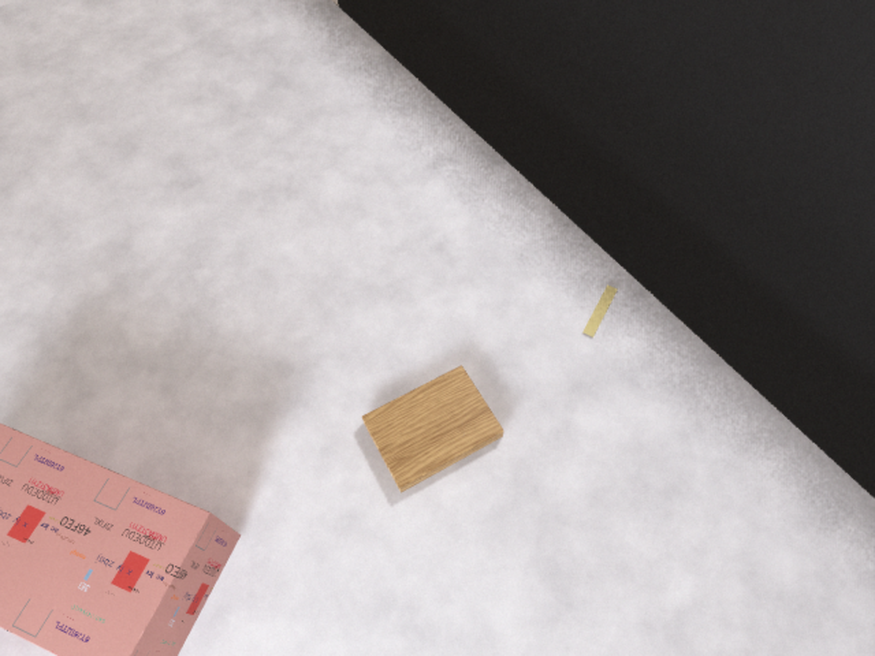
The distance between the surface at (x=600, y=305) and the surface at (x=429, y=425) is 10.3 inches.
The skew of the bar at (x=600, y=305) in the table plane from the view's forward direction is 31 degrees.
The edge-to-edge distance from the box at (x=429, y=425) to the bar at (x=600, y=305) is 6.0 inches.
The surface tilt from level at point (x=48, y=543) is 0 degrees.
